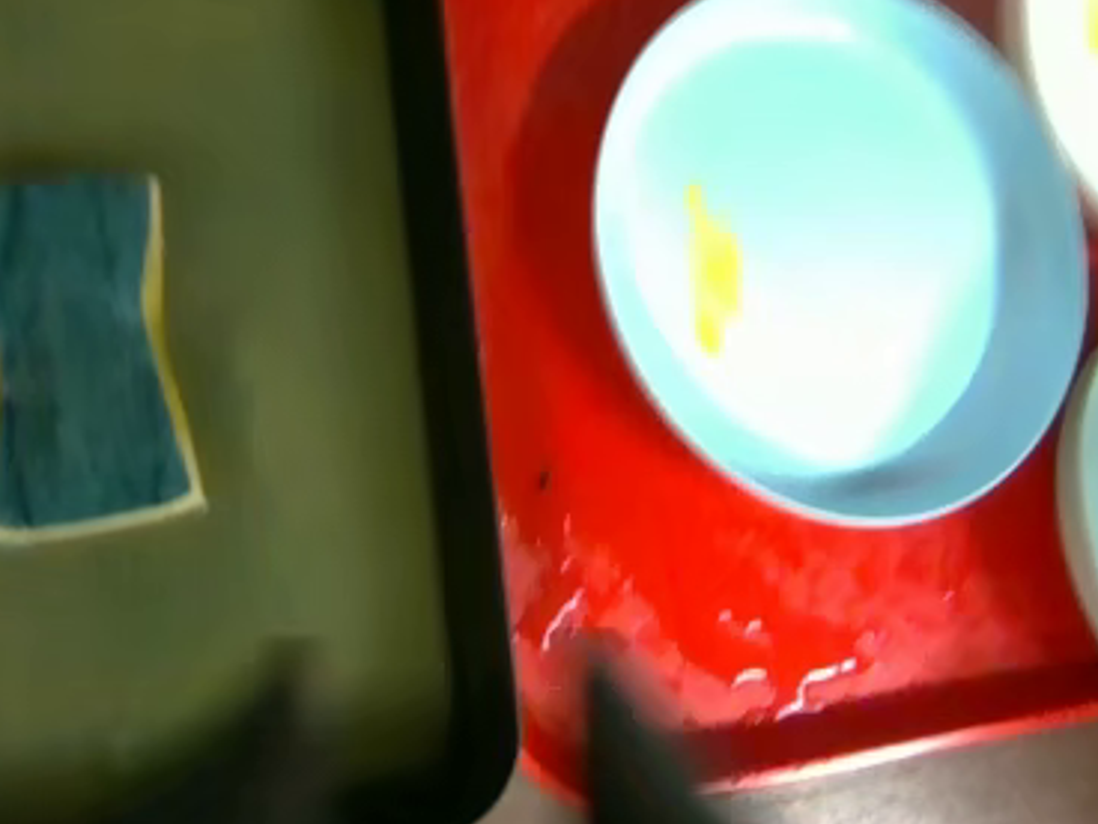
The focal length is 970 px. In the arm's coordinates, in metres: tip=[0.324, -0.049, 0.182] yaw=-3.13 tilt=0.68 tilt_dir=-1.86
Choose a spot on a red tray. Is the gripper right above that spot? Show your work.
Red tray: pixel (839, 649)
Spot straight below the gripper: (283, 582)
Error right in the image ≈ 0.183 m
Error up in the image ≈ -0.023 m
Image right, in the arm's axes = (cos(yaw), sin(yaw)) = (cos(-3.13), sin(-3.13)) = (-1.000, -0.012)
Image up, in the arm's axes = (-sin(yaw), cos(yaw)) = (0.012, -1.000)
Move = error right * image right + error up * image up = 0.183 * (-1.000, -0.012) + (-0.023) * (0.012, -1.000) = (-0.183, 0.021) m
Goal = tip + move = (0.324, -0.049) + (-0.183, 0.021) = (0.141, -0.028) m
Distance to move = sqrt((-0.183)^2 + 0.021^2) = 0.184 m
Lined up (within 0.02 m)? 0.184 >= 0.02, so no
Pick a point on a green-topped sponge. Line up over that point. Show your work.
Green-topped sponge: pixel (58, 240)
Spot straight below the gripper: (283, 582)
Error right in the image ≈ -0.063 m
Error up in the image ≈ 0.087 m
Image right, in the arm's axes = (cos(yaw), sin(yaw)) = (cos(-3.13), sin(-3.13)) = (-1.000, -0.012)
Image up, in the arm's axes = (-sin(yaw), cos(yaw)) = (0.012, -1.000)
Move = error right * image right + error up * image up = -0.063 * (-1.000, -0.012) + 0.087 * (0.012, -1.000) = (0.064, -0.086) m
Goal = tip + move = (0.324, -0.049) + (0.064, -0.086) = (0.388, -0.135) m
Distance to move = sqrt(0.064^2 + (-0.086)^2) = 0.107 m
Already lined up (within 0.02 m)? 0.107 >= 0.02, so no
